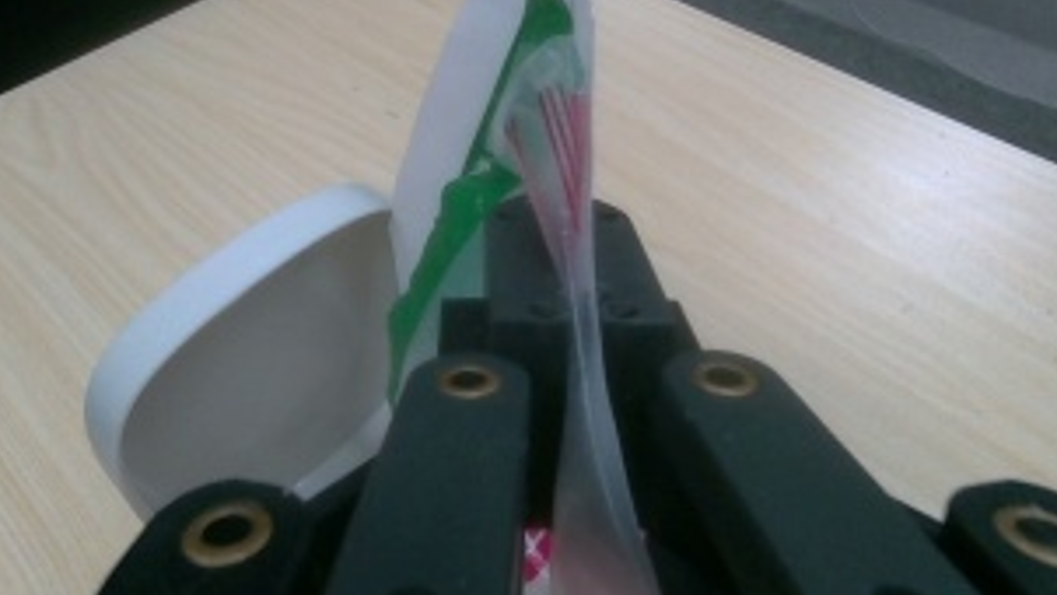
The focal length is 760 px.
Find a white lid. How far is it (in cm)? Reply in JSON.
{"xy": [239, 376], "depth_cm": 13.7}
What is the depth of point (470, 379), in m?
0.074
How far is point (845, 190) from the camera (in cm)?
38.4
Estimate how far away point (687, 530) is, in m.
0.068
